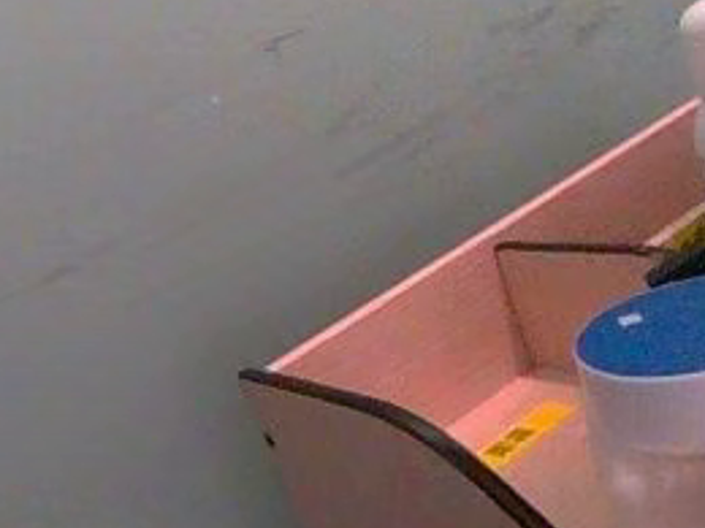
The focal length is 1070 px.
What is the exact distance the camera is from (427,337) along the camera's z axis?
46.4 cm

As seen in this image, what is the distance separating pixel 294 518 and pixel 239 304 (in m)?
0.11

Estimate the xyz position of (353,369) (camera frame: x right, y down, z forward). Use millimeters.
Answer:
(-1, 43, 444)

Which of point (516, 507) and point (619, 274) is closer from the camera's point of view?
point (516, 507)

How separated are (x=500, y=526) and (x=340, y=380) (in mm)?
128

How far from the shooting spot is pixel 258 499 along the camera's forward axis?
1.706 feet

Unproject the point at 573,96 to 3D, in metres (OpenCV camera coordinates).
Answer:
(0.112, -0.088, 0.584)

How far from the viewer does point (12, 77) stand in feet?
1.40

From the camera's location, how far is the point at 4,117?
42.6cm

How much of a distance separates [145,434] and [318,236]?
4.88 inches

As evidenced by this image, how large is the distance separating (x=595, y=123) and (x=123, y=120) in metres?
0.26

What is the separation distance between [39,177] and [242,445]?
164 mm

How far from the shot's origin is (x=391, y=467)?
0.36 metres

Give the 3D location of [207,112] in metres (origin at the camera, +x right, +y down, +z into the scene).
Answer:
(-0.065, -0.068, 0.475)

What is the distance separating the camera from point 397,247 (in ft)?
1.76

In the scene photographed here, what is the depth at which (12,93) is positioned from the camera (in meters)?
0.43

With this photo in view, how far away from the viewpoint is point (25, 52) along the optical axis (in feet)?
1.40

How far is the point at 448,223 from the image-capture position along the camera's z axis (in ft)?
1.81

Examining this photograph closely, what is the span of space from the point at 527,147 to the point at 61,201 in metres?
0.25
